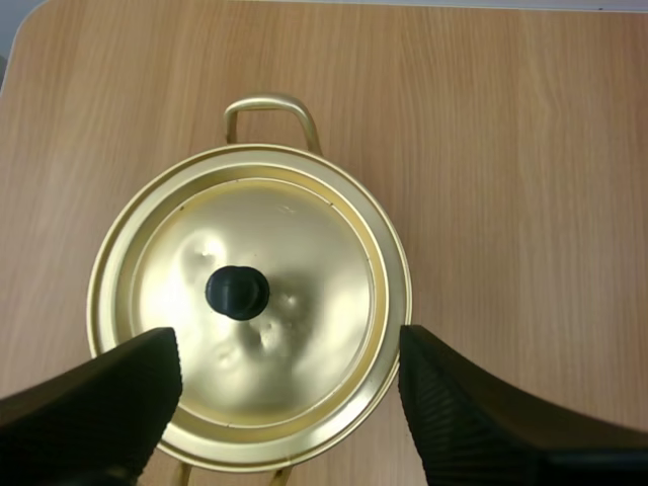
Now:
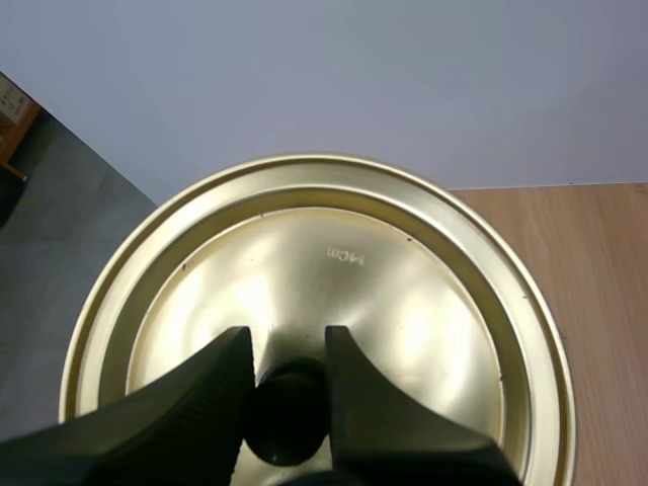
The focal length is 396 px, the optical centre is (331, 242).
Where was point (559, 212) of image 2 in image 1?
[576, 51]
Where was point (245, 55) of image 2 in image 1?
out of view
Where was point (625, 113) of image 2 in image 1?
out of view
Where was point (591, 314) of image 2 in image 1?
[597, 211]
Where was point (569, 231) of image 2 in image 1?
[586, 83]
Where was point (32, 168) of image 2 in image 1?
out of view
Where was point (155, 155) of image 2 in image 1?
out of view
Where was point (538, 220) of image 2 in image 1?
[543, 62]
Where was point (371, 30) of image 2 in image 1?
out of view
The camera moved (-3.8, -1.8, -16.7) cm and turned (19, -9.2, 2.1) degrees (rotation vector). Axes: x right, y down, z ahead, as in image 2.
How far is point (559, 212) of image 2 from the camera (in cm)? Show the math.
Same point in image 1: (576, 51)
Lens distortion: small
Without the rotation = (576, 51) rotated by (-19, 9.2, -2.1) degrees = (636, 173)
Disparity in x = 636 - 559 = 77 px
Pixels from centre = 636 - 331 = 305 px
Depth = (focal length * move right - pixels from centre * move ahead) / disparity = (396 * (-3.8) - 305 * (-16.7)) / 77 = (-1504.8 - (-5093.5)) / 77 = 3588.7 / 77 = 46.6 cm
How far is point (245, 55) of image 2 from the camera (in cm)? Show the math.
Same point in image 1: out of view, so can't triangulate
Depth by eye ≈ 35.3 cm
